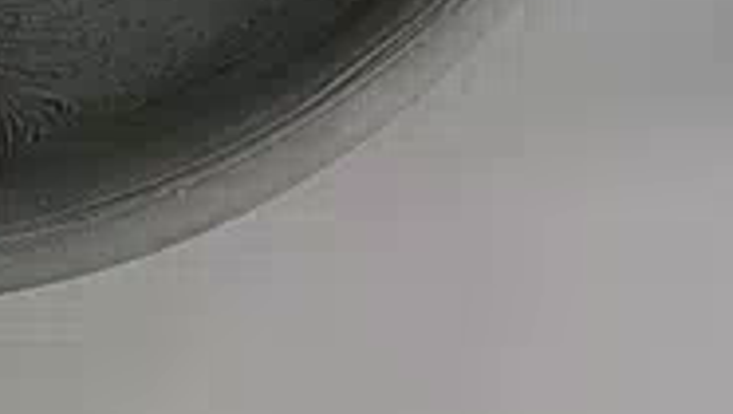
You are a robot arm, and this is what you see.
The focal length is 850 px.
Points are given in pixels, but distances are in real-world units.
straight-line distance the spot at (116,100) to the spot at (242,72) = 0.8 inches
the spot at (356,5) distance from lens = 5.3 inches
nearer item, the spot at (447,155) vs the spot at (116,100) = the spot at (116,100)
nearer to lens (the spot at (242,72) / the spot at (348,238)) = the spot at (242,72)
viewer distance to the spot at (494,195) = 16.0 inches
